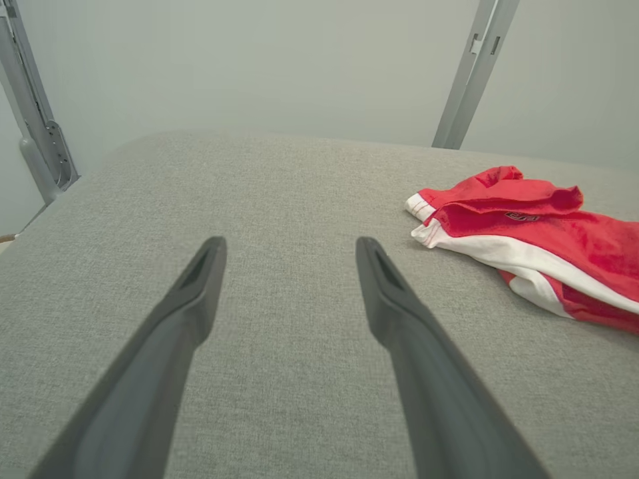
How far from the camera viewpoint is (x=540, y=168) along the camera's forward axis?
502 mm

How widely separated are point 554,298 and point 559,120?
75.6 cm

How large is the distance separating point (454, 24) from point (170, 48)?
1.978ft

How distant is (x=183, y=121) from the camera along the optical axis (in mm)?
768

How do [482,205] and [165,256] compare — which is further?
[482,205]

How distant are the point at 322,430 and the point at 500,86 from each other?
0.831 metres

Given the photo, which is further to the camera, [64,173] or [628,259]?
[64,173]

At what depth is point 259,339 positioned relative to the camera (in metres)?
0.224

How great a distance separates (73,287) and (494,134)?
2.982ft

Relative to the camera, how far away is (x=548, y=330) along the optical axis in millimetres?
262

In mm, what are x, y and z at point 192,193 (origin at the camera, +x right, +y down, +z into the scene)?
(-138, -51, 340)

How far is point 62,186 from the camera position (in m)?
0.780

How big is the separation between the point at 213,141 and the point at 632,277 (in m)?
0.476

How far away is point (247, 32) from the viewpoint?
656mm

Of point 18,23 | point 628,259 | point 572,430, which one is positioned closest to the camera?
point 572,430

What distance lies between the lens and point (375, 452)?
194 mm

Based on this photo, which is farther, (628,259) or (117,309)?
(628,259)

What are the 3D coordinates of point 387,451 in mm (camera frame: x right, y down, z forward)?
(40, 124, 196)

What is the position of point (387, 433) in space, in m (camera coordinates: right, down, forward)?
(0.040, 0.116, 0.201)

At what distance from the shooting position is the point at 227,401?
195 mm

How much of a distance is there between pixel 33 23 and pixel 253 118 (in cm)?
52.9

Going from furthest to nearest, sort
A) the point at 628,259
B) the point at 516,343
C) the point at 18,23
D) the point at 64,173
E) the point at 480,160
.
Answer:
the point at 64,173 > the point at 18,23 > the point at 480,160 > the point at 628,259 > the point at 516,343

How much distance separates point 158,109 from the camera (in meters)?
0.746
